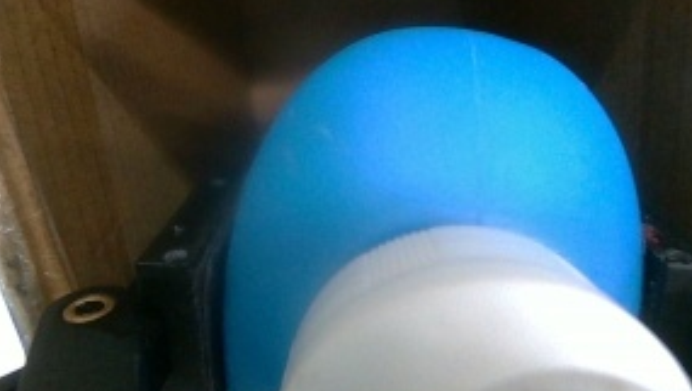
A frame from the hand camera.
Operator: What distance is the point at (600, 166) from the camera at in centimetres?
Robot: 7.6 centimeters.
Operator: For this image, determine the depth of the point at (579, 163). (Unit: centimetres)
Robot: 7.5 centimeters.
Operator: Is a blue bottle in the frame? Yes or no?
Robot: Yes.
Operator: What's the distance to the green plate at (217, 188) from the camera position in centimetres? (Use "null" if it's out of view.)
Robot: null
